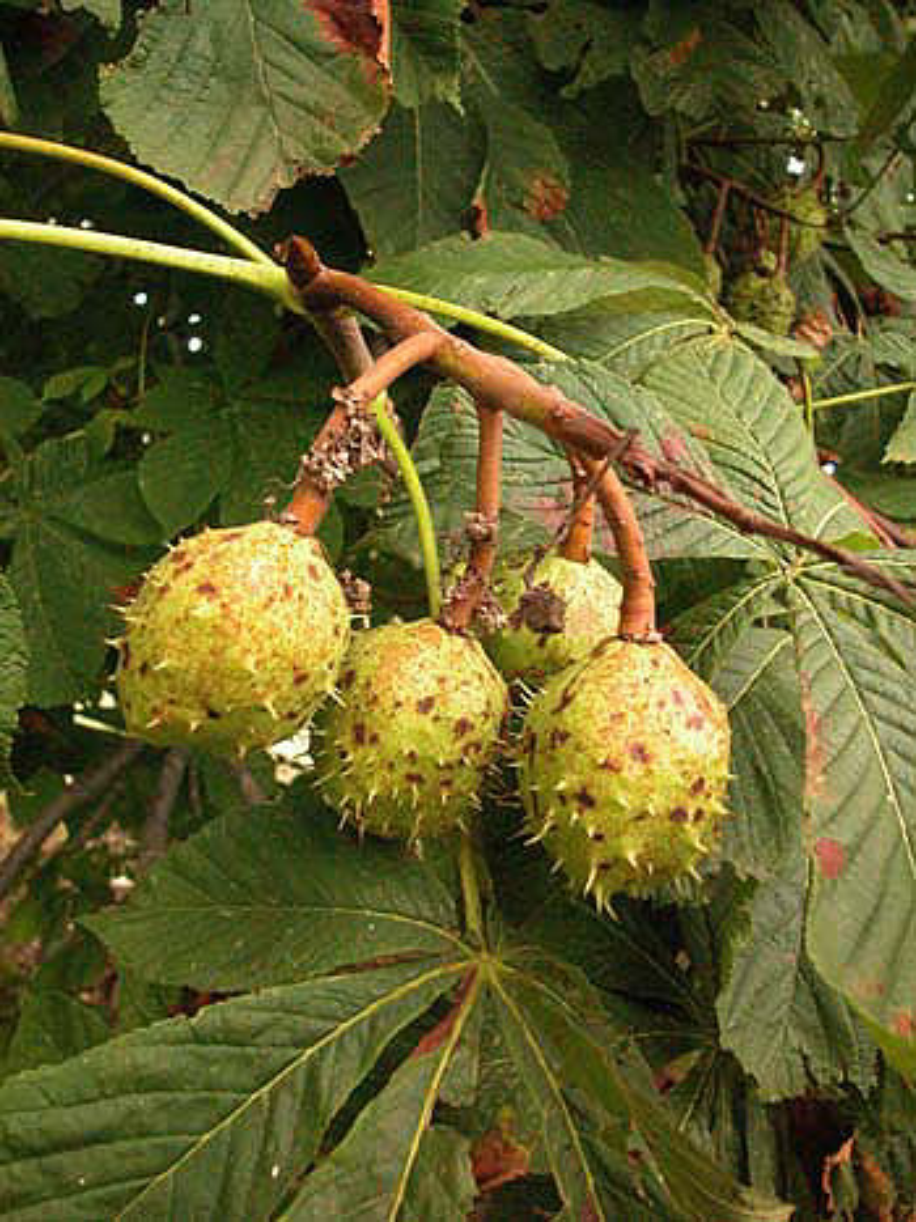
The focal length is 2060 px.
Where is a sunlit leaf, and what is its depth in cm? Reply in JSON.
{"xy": [276, 904], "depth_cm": 48.2}
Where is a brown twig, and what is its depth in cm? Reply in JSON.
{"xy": [480, 524], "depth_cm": 44.4}
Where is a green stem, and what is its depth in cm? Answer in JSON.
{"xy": [414, 501], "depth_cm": 45.6}
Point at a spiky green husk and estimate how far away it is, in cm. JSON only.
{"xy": [626, 770], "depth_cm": 41.6}
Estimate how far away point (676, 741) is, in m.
0.418
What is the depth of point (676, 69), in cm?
62.1
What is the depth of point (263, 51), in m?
0.521
